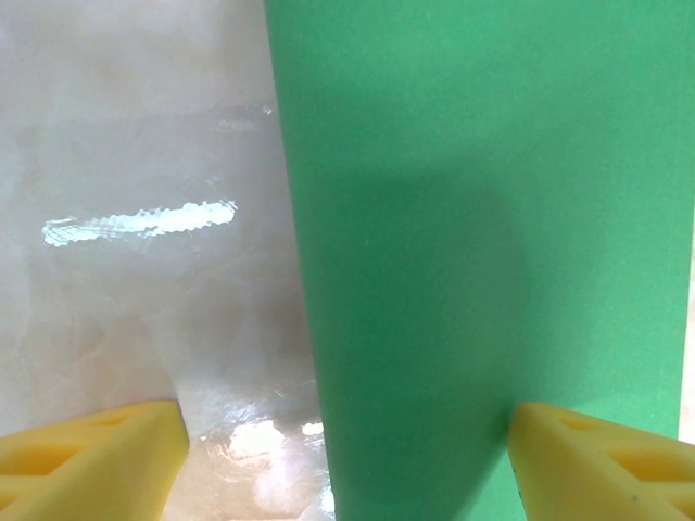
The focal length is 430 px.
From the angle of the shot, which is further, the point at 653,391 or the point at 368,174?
the point at 653,391

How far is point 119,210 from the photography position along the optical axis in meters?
0.08

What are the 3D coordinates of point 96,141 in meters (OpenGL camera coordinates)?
(-0.044, 0.022, -0.076)

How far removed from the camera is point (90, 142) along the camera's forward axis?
7.6cm

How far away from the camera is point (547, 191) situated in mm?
84

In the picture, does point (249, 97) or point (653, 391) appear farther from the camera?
point (653, 391)

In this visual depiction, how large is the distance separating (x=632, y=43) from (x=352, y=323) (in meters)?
0.07

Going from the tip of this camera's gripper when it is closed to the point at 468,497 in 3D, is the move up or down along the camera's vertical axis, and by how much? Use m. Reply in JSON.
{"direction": "down", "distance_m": 0.019}

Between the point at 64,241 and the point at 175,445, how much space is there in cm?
4.8

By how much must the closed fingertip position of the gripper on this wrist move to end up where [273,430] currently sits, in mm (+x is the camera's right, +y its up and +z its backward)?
(-16, -2, 0)

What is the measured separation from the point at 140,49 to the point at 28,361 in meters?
0.06

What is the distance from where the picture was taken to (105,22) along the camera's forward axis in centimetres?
7.2

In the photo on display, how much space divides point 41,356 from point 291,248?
5.4cm

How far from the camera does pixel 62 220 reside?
0.258 feet

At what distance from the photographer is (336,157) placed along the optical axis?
0.08 metres

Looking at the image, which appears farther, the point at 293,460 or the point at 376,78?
the point at 293,460

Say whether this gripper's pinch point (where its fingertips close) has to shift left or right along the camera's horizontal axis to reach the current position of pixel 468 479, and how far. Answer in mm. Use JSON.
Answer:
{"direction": "right", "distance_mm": 28}

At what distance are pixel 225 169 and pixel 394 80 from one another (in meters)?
0.04

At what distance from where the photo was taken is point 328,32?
7.2 centimetres

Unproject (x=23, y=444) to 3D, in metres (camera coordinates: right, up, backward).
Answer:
(-0.053, -0.030, -0.070)

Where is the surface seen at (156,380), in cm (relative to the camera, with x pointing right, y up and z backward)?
(-3.8, -2.4, -8.8)

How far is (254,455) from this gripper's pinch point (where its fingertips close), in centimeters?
2.2

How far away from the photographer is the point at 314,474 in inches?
3.86

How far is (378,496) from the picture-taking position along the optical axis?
9.5 centimetres
